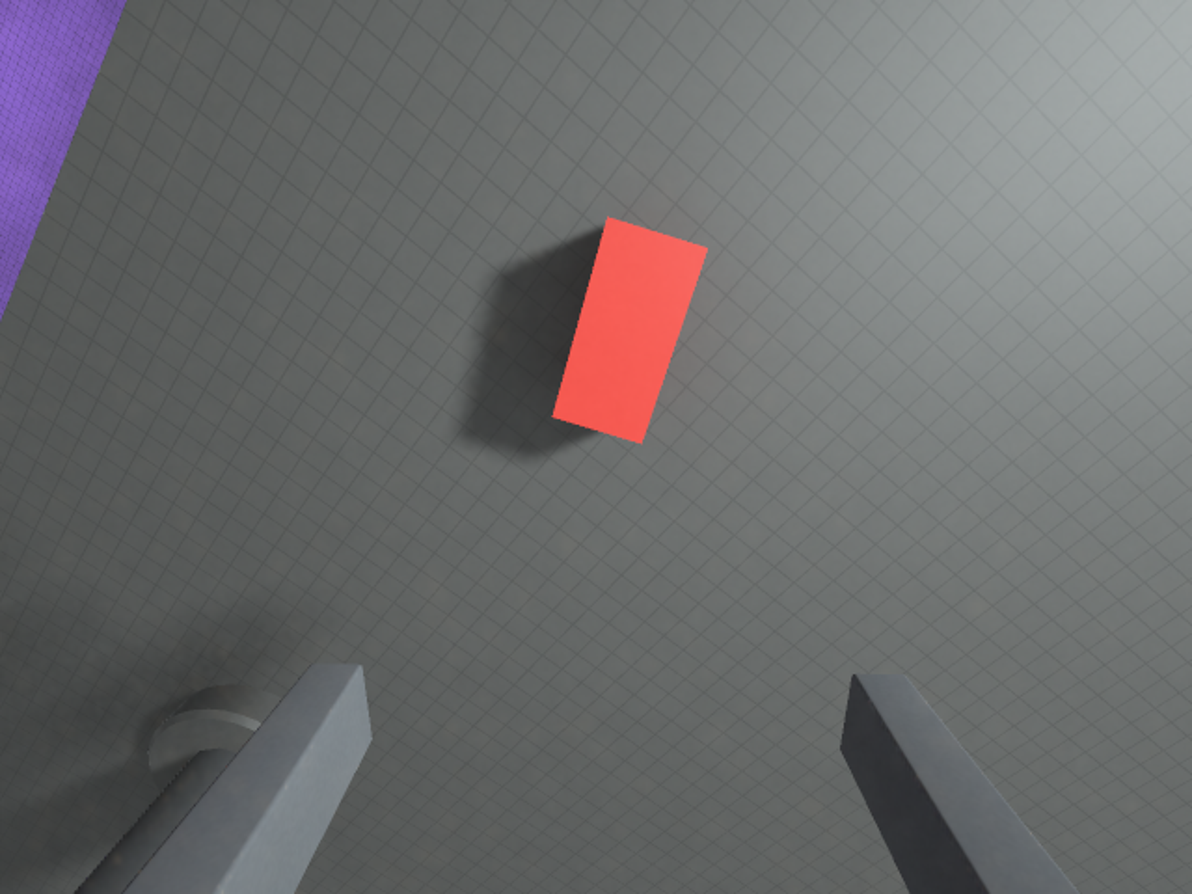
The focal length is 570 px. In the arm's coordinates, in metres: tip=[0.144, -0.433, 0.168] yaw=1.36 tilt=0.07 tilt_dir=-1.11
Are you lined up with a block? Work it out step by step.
Block: pixel (628, 328)
Spot straight below the gripper: (627, 425)
Error right in the picture ~ 0.001 m
Error up in the picture ~ 0.045 m
Picture right, in the arm's axes = (cos(yaw), sin(yaw)) = (cos(1.36), sin(1.36)) = (0.209, 0.978)
Picture up, in the arm's axes = (-sin(yaw), cos(yaw)) = (-0.978, 0.209)
Move = error right * picture right + error up * picture up = 0.001 * (0.209, 0.978) + 0.045 * (-0.978, 0.209) = (-0.044, 0.010) m
Goal = tip + move = (0.144, -0.433) + (-0.044, 0.010) = (0.100, -0.423) m
Distance to move = sqrt((-0.044)**2 + 0.010**2) = 0.045 m
Lined up (within 0.02 m)? 0.045 >= 0.02, so no
